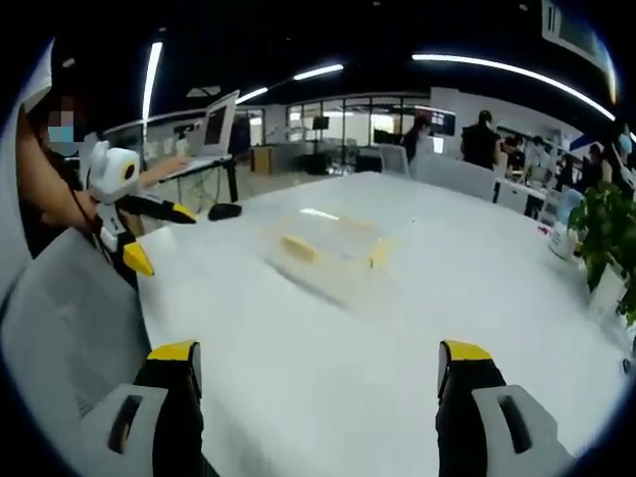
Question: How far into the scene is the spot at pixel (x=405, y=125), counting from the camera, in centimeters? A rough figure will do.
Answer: 467

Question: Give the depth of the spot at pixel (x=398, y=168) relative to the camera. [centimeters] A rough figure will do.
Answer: 205

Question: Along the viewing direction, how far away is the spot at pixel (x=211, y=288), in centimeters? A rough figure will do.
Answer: 29

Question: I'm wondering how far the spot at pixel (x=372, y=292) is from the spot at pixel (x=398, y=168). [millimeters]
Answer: 2083

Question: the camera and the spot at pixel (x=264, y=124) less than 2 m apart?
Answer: no

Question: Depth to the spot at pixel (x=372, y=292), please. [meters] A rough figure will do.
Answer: 0.29

